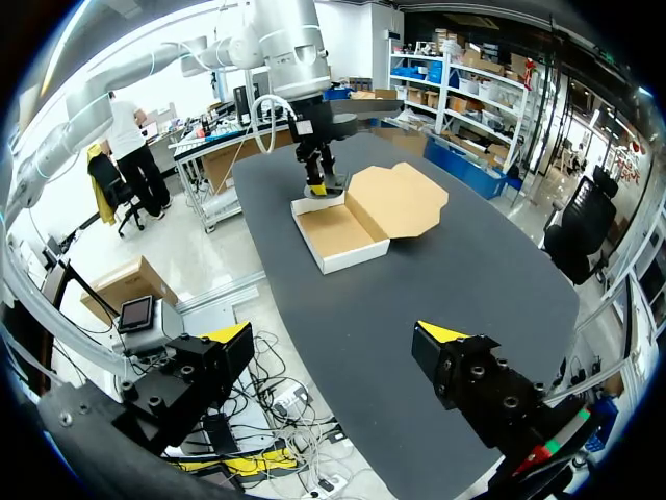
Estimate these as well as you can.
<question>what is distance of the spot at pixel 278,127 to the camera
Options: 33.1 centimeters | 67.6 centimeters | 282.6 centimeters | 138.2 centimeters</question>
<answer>138.2 centimeters</answer>
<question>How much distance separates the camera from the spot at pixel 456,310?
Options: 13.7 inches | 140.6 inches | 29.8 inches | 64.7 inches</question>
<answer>13.7 inches</answer>
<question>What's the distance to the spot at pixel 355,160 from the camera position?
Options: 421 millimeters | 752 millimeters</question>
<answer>752 millimeters</answer>
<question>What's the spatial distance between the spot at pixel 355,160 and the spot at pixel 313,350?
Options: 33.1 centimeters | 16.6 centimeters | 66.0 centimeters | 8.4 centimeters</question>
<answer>66.0 centimeters</answer>
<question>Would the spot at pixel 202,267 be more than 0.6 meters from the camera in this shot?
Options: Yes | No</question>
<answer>Yes</answer>
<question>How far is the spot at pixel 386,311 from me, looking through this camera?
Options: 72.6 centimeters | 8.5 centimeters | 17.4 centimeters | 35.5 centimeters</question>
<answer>35.5 centimeters</answer>
